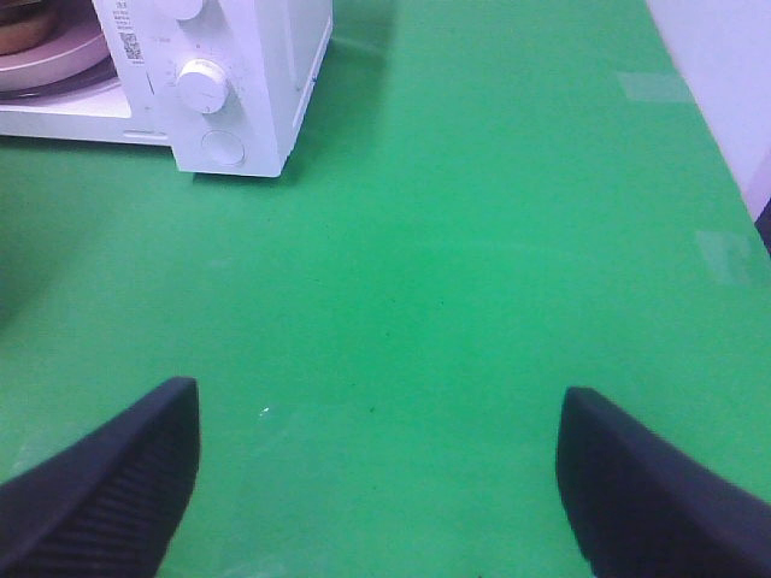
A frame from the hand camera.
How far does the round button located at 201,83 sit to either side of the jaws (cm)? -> Left by 12.7 cm.
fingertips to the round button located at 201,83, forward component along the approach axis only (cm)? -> 36.3 cm.
